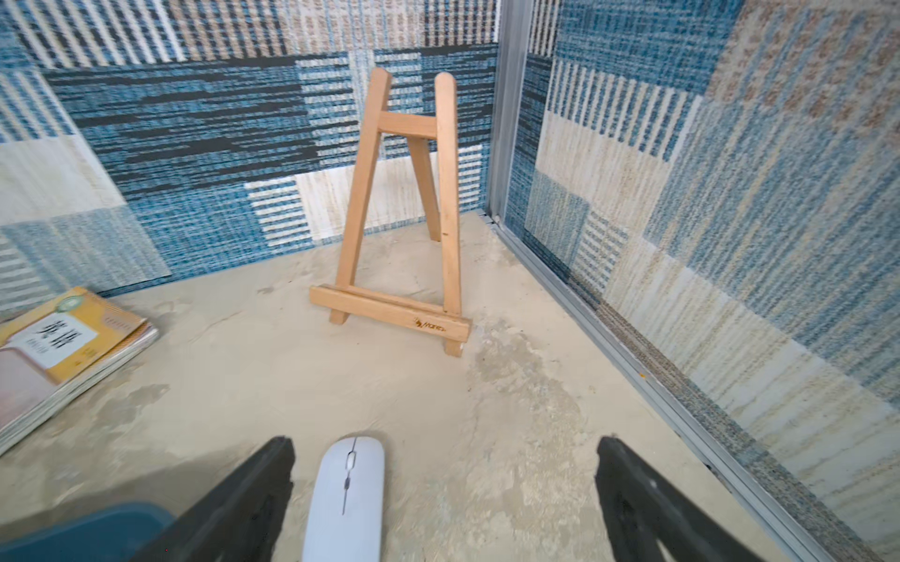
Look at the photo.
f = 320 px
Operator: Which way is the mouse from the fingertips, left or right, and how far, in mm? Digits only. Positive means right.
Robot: -79
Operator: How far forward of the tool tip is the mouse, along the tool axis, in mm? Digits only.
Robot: 93
